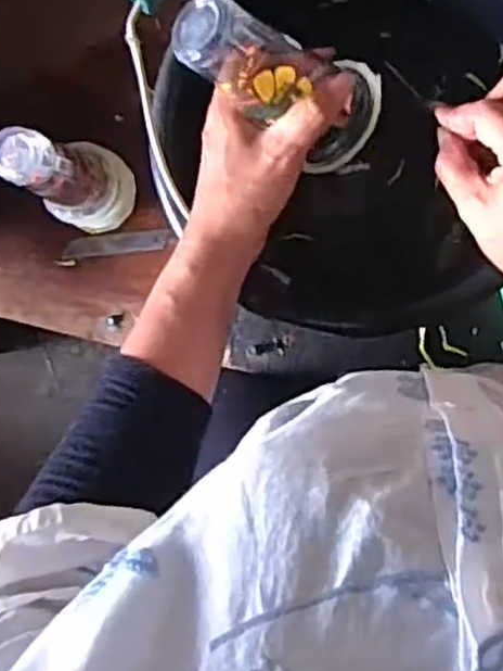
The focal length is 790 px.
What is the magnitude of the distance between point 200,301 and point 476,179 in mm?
170

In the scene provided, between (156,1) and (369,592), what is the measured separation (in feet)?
1.244

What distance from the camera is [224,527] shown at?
0.872 feet

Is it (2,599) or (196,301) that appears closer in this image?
(2,599)

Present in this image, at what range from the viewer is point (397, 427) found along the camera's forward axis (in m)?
0.292

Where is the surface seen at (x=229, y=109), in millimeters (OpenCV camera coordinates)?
(-13, -129, 444)

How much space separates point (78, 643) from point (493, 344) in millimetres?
517

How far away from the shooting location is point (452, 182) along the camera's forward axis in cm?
44.4

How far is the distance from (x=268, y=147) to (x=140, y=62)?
0.109m

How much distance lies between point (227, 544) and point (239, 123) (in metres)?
0.261

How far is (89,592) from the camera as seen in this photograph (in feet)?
0.876

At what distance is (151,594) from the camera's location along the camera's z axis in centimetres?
25.2

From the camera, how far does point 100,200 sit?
690mm

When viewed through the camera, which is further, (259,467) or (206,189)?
(206,189)

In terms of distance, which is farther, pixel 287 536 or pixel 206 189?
pixel 206 189

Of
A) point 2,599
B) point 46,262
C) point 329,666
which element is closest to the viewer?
point 329,666

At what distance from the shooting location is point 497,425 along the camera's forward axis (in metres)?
0.288

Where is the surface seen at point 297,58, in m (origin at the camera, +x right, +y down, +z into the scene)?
(0.026, -0.159, 0.442)

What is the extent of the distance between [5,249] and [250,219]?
37.6 centimetres

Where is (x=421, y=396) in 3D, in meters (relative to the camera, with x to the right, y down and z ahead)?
(0.071, 0.025, 0.330)

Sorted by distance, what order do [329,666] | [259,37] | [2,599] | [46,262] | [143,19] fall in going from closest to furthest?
[329,666], [2,599], [259,37], [143,19], [46,262]

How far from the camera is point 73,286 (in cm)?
74.8

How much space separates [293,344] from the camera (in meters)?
0.707
